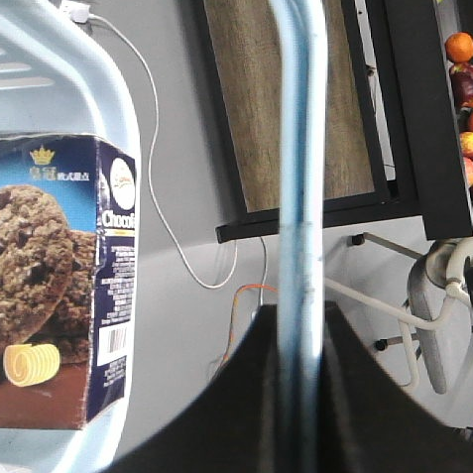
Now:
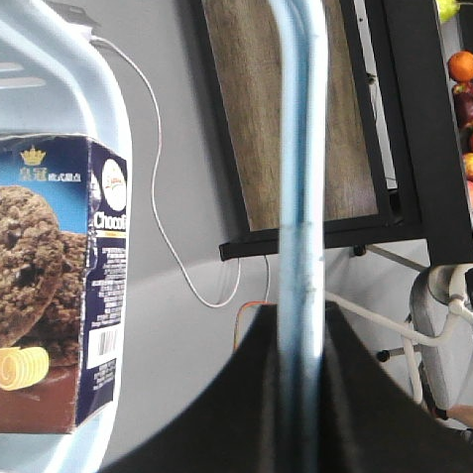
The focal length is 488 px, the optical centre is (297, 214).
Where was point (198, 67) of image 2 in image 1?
[196, 50]
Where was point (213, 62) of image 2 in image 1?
[211, 44]
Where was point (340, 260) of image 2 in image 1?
[339, 248]
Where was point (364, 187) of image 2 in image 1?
[361, 166]
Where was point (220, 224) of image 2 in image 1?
[217, 207]
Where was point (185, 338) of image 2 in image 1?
[182, 318]
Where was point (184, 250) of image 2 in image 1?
[181, 230]
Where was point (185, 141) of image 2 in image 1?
[183, 122]
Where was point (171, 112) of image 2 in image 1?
[168, 92]
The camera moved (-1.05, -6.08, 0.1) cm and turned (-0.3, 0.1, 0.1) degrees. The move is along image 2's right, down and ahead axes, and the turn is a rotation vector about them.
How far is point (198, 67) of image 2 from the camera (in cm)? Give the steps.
In image 1: (196, 50)
Lens distortion: small
With the camera's turn undone = (196, 50) rotated by (0.3, -0.1, -0.1) degrees = (195, 47)
Shift in y = 47 - 67 = -20 px
Pixels from centre = 47 - 214 = -167 px
Depth = (focal length * move down - pixels from centre * move ahead) / shift = (488 * (-6.08) - (-167) * 0.1) / (-20) = (-2967.04 - (-16.7)) / (-20) = -2950.34 / (-20) = 147.5 cm
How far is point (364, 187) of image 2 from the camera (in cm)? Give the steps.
In image 1: (361, 166)
Lens distortion: small
With the camera's turn undone = (361, 166) rotated by (0.3, -0.1, -0.1) degrees = (360, 163)
Shift in y = 163 - 187 = -24 px
Pixels from centre = 163 - 214 = -51 px
Depth = (focal length * move down - pixels from centre * move ahead) / shift = (488 * (-6.08) - (-51) * 0.1) / (-24) = (-2967.04 - (-5.1)) / (-24) = -2961.94 / (-24) = 123.4 cm
